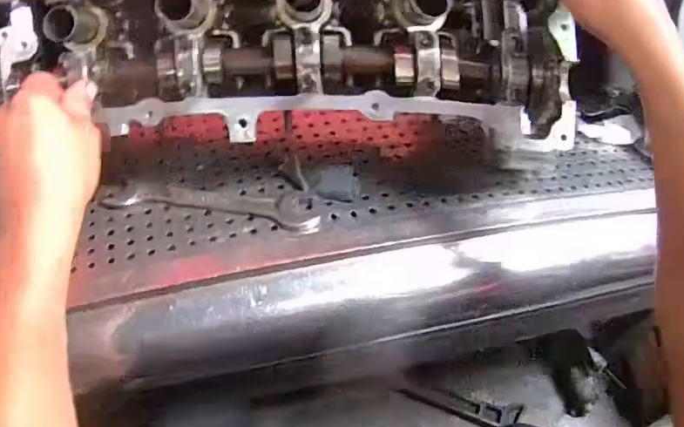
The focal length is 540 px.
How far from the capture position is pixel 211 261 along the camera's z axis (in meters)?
0.396

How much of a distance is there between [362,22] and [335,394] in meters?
0.668

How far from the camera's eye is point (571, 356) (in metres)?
0.986

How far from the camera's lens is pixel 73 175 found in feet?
0.966

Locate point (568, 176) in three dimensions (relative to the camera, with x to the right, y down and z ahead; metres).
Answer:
(0.229, -0.048, 0.506)

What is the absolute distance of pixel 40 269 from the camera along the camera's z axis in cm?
27.5

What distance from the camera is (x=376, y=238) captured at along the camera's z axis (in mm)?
419

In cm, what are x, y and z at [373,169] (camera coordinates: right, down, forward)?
(2.9, -4.0, 48.5)

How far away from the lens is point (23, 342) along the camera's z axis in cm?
26.4

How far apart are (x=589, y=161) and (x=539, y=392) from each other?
61.8 cm

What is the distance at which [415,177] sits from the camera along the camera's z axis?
0.482 m

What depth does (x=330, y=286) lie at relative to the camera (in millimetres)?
408

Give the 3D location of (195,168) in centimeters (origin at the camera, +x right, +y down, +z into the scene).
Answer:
(-13.0, -4.2, 47.3)

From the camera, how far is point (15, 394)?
0.255 m
